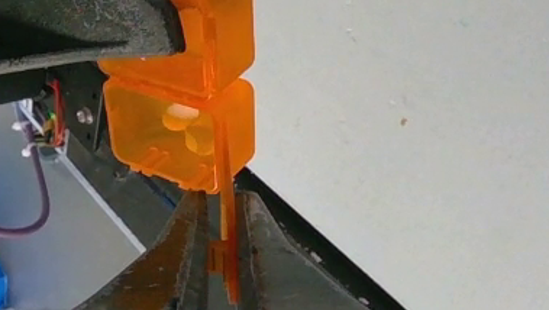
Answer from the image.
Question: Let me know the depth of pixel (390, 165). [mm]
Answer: 316

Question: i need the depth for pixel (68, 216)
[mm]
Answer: 581

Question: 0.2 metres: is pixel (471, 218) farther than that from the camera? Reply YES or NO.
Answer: YES

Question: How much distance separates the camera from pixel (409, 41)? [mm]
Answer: 290

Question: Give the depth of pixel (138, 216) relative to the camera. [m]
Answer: 0.485

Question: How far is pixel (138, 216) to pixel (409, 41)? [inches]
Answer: 10.9

